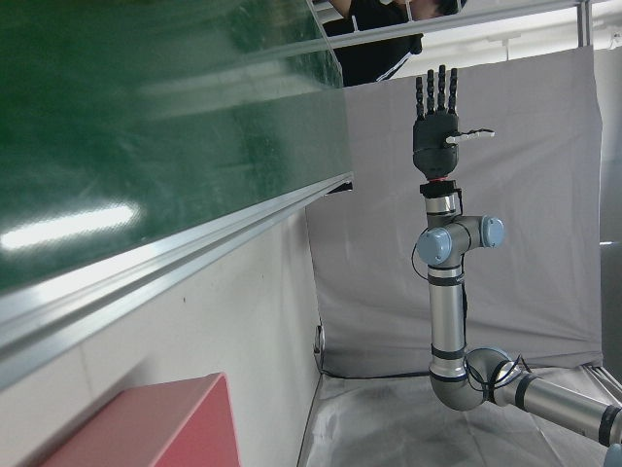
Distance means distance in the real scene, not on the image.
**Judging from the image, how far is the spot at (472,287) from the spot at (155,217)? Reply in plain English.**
approx 147.8 cm

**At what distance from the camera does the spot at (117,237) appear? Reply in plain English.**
Roughly 14.3 cm from the viewpoint.

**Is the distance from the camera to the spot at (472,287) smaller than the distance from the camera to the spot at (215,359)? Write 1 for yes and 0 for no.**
0

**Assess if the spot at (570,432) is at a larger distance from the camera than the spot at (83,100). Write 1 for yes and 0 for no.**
1

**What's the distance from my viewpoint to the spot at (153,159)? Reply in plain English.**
It's roughly 16.9 cm from the lens.

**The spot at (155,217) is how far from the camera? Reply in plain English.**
It's roughly 16.7 cm from the lens.

